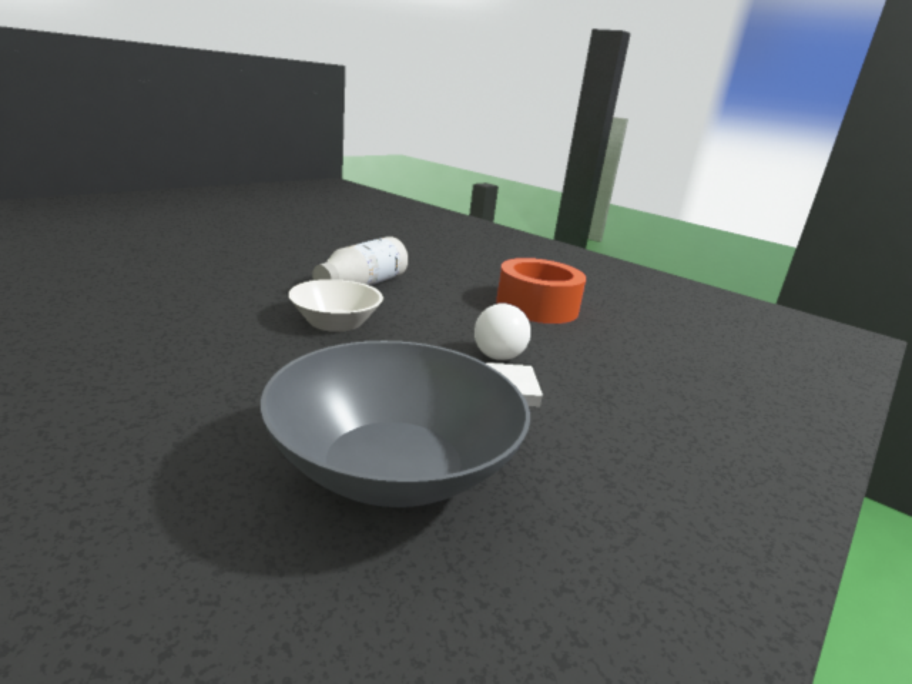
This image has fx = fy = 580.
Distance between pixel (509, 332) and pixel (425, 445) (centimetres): 17
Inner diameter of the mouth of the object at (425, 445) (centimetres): 17
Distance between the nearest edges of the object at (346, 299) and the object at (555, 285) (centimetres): 16
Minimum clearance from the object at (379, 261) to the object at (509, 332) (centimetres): 18
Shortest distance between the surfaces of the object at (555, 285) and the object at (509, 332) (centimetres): 9
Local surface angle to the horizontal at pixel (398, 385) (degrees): 49
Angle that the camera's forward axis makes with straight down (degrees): 65
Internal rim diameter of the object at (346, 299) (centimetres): 9
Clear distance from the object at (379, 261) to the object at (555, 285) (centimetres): 13
